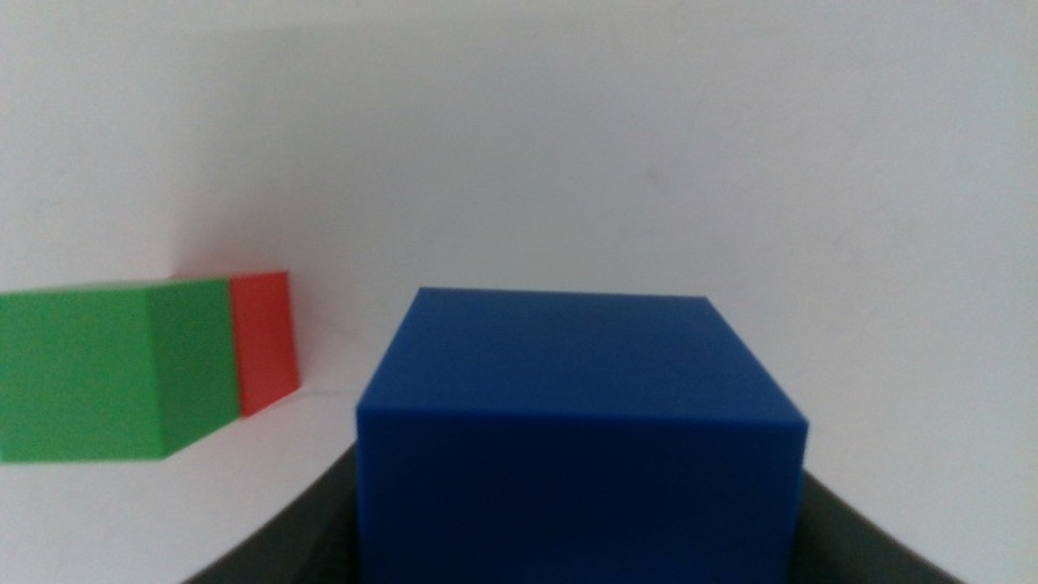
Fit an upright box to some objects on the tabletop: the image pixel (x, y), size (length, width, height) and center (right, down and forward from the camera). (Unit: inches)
1. red block: [261, 304], [1.9, 0.3, 1.7], [-3.6, 0.7, 10.6] in

